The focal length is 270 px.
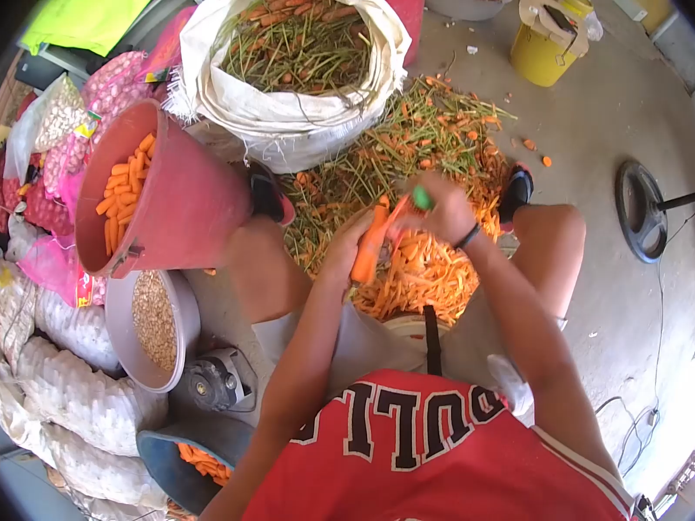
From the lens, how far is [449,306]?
77.9 cm

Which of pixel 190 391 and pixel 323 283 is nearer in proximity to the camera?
pixel 323 283

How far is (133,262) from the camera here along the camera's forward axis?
1.476 feet

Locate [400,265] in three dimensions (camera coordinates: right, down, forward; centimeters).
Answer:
(12.9, 1.3, 65.1)

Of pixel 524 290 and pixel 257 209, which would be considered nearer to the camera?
pixel 524 290

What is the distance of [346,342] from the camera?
0.435 m

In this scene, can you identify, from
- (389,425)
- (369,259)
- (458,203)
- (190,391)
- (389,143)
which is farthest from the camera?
(190,391)

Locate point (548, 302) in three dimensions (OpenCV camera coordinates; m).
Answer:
(0.306, 0.062, 0.321)

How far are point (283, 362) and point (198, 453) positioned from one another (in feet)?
3.300

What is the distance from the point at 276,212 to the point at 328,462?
2.631 ft

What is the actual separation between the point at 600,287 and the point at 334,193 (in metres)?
1.091

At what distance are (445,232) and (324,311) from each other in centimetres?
20.6

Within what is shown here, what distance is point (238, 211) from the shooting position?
76.5 cm

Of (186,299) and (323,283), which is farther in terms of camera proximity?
(186,299)

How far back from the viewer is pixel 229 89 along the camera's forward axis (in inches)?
15.60

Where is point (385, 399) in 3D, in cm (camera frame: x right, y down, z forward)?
(4.8, 18.0, 31.2)

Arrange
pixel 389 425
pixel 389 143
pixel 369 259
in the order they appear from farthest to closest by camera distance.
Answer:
1. pixel 389 143
2. pixel 369 259
3. pixel 389 425

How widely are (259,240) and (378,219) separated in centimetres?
20.4

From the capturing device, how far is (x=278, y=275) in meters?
0.431

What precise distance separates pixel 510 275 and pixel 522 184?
2.086 ft

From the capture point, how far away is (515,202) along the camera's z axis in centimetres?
74.8

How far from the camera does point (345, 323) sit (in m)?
0.459

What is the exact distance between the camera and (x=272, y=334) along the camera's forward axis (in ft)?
1.365
